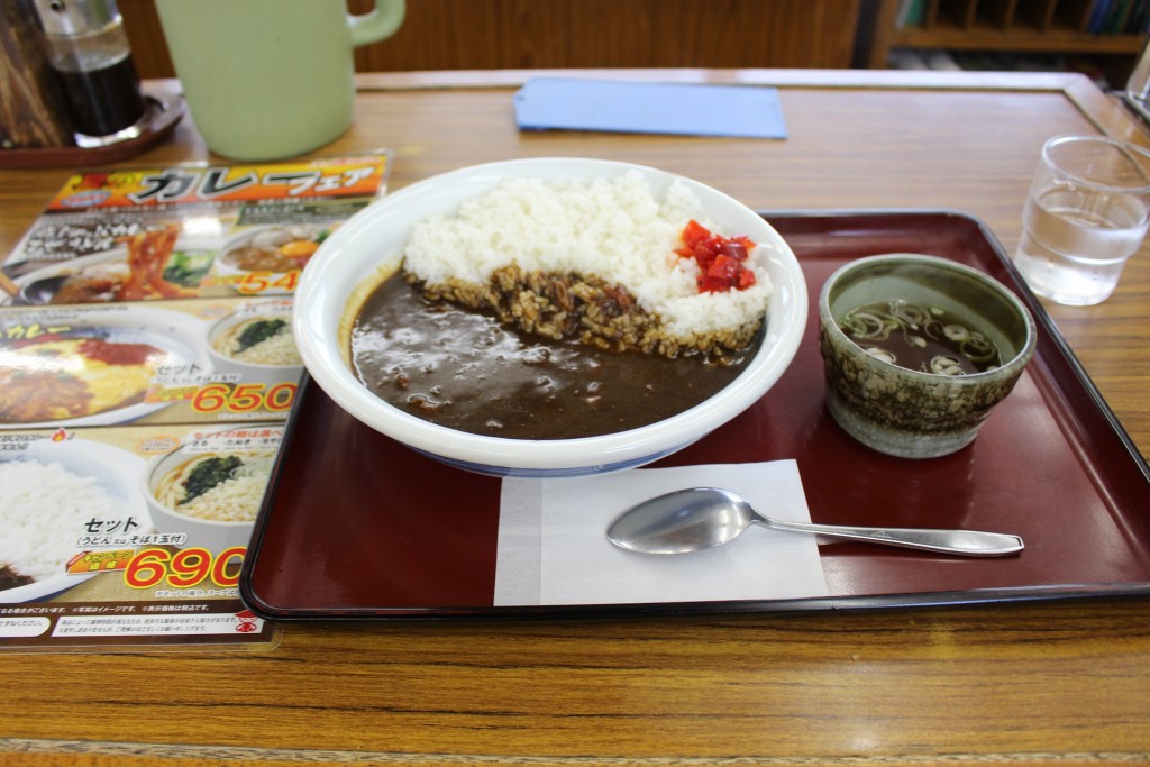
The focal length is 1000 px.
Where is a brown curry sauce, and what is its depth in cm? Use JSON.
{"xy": [517, 373], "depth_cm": 50.6}
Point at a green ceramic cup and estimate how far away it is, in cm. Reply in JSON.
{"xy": [906, 391], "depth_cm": 44.9}
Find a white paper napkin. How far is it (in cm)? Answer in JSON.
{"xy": [614, 575], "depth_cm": 42.9}
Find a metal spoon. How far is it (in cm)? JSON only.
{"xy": [735, 516], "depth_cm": 44.5}
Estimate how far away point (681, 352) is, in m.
0.520
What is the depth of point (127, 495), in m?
0.486
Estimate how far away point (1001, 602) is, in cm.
41.3
